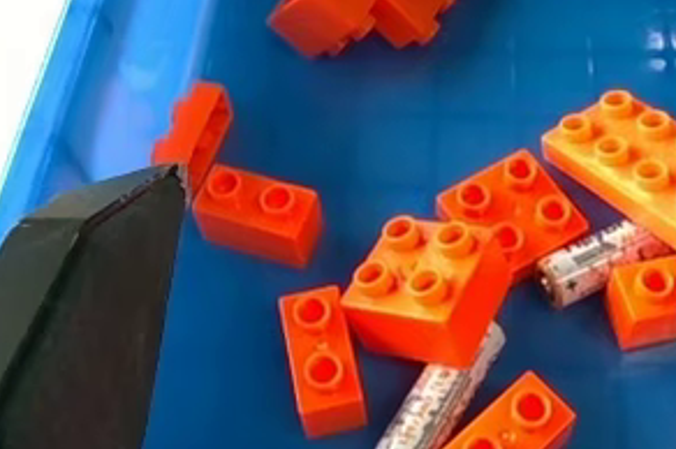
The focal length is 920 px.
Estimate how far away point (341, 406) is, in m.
0.204
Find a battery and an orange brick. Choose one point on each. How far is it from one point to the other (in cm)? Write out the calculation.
Battery: at (570, 274), depth: about 22.4 cm
Orange brick: at (524, 427), depth: about 19.6 cm
Difference across the image: about 3.3 cm
Depth difference = 22.4 - 19.6 = 2.8 cm
Straight-line distance = sqrt(difference across the image^2 + depth difference^2) = sqrt(3.3^2 + 2.8^2) = 4.3 cm
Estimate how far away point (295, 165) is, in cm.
25.9
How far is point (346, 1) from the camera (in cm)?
26.2
